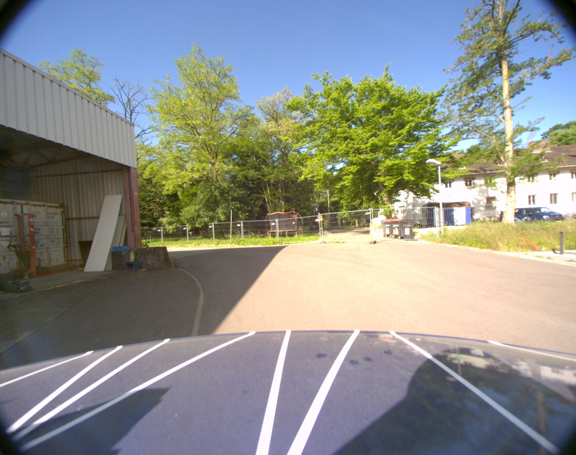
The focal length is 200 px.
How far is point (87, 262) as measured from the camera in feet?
24.0

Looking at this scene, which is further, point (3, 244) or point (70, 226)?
point (70, 226)

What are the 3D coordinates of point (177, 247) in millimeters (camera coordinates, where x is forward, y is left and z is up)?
(19770, 10967, -1717)

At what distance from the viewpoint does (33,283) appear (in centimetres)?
651

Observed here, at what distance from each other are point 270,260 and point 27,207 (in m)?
8.73

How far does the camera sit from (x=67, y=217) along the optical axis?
8.25 metres

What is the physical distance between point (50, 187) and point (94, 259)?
405 centimetres

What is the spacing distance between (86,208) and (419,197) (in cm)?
2310

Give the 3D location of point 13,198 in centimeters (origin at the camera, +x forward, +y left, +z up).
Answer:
(816, 1110, 124)

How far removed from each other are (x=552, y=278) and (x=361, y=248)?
23.2 ft

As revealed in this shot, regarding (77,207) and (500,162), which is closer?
(77,207)

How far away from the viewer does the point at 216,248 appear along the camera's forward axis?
16468mm

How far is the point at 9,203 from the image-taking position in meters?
7.28

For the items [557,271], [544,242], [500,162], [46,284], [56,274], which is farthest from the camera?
[500,162]

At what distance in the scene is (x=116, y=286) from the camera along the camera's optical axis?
5.92m

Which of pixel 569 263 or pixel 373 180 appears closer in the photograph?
pixel 569 263

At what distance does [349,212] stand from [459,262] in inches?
1588

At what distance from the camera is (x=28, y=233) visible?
649 centimetres

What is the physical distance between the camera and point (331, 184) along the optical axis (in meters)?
22.1

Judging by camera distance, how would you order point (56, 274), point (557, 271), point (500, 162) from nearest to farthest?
point (557, 271)
point (56, 274)
point (500, 162)

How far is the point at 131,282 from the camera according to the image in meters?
6.37

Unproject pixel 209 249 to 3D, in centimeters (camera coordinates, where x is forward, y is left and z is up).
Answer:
(1627, 642, -156)

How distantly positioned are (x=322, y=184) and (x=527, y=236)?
45.6ft
